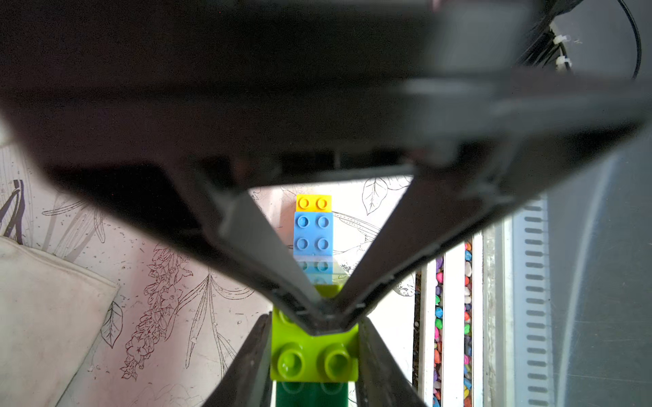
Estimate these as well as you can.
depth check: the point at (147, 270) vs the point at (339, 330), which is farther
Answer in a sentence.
The point at (147, 270) is further.
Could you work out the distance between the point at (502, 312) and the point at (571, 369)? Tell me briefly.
About 8.1 centimeters.
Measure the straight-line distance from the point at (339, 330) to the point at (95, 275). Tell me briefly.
About 27.6 centimeters, straight-line.
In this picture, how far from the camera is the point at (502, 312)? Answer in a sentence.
It's about 23.0 centimeters away.
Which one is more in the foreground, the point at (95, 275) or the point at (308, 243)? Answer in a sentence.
I'd say the point at (308, 243).
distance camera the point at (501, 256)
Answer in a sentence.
The point at (501, 256) sits about 23.7 centimeters away.
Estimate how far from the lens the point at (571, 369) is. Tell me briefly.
22.4 centimeters from the camera.
